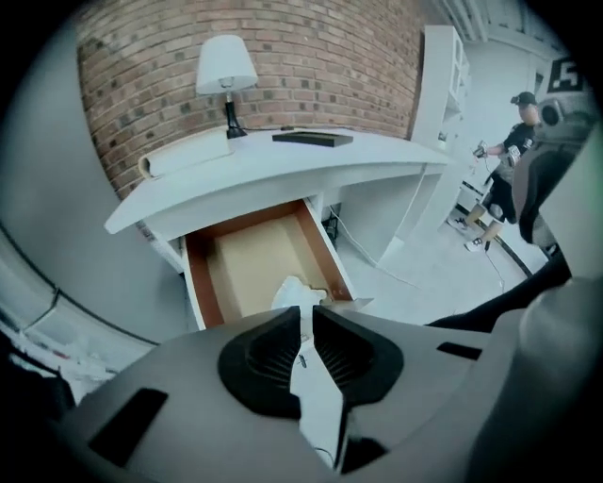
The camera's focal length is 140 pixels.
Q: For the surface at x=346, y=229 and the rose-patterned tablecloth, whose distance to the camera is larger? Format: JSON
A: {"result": null}
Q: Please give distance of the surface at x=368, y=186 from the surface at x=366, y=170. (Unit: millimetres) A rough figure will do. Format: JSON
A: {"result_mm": 527}
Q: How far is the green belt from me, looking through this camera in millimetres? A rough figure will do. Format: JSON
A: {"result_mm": null}
